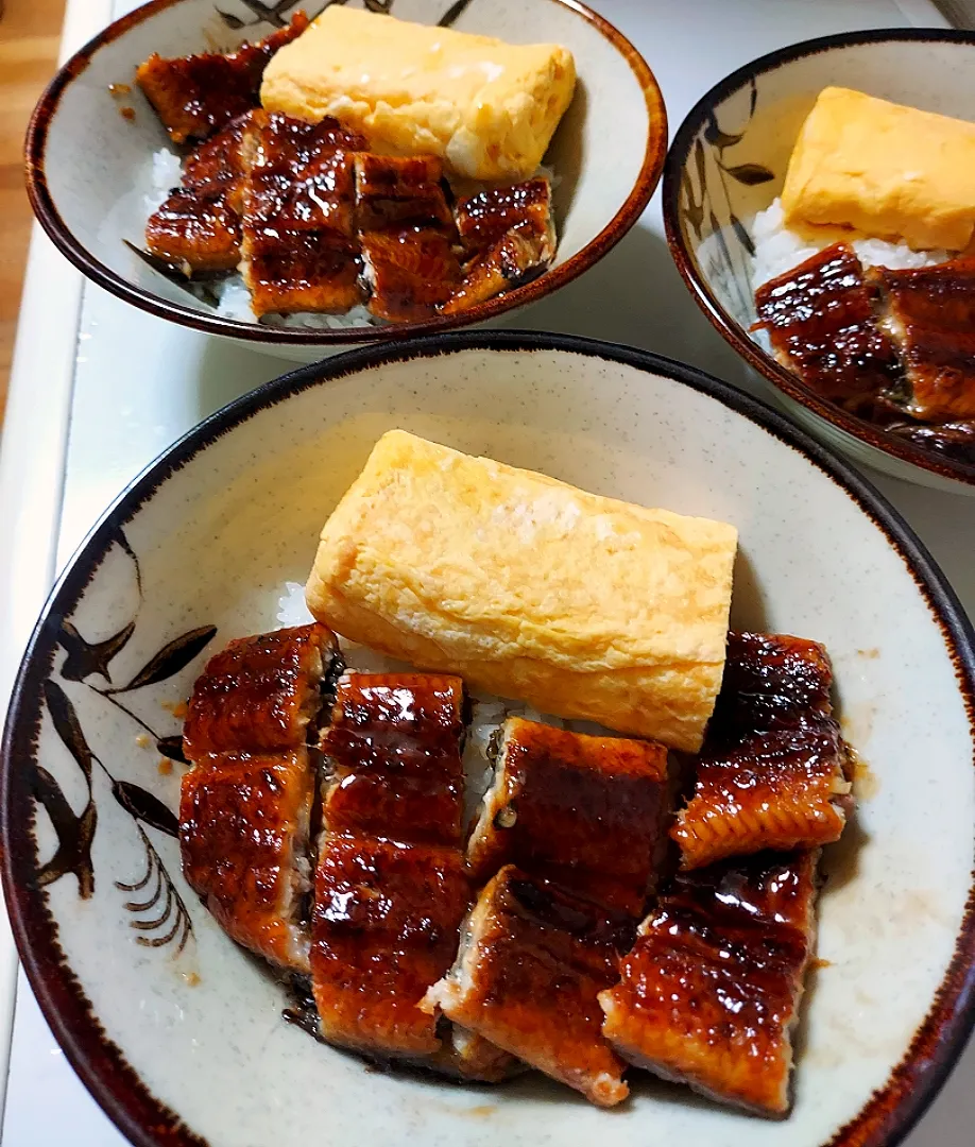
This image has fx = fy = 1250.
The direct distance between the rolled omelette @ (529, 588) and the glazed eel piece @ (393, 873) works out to 7 cm.
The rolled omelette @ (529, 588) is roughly 5 cm across.
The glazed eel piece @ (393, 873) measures 3 cm across.
